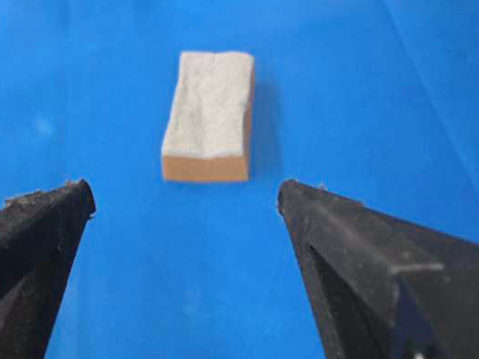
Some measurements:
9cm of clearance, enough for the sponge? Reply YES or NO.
YES
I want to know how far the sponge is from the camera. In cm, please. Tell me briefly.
Close to 41.3cm.
